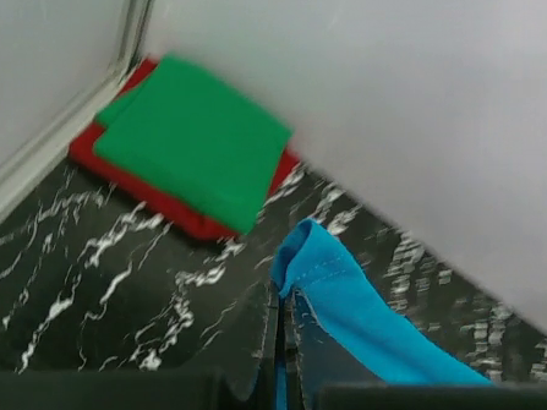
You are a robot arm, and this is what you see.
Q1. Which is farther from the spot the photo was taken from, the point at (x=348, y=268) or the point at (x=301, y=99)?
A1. The point at (x=301, y=99)

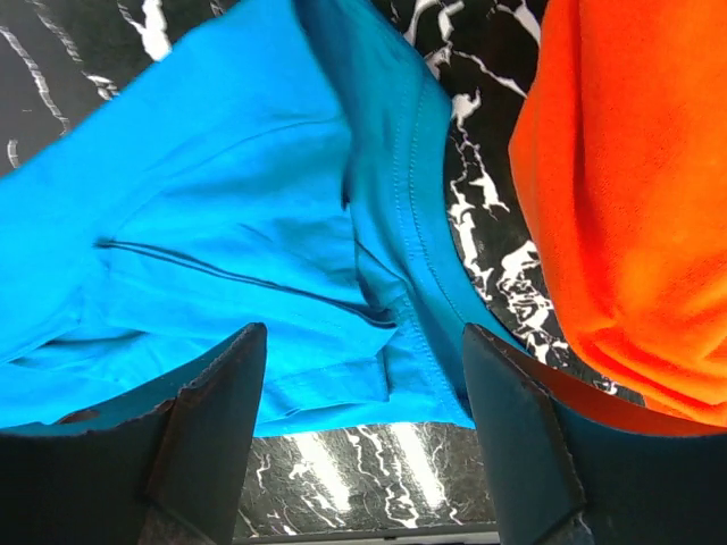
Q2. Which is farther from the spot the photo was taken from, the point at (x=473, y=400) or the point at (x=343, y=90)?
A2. The point at (x=343, y=90)

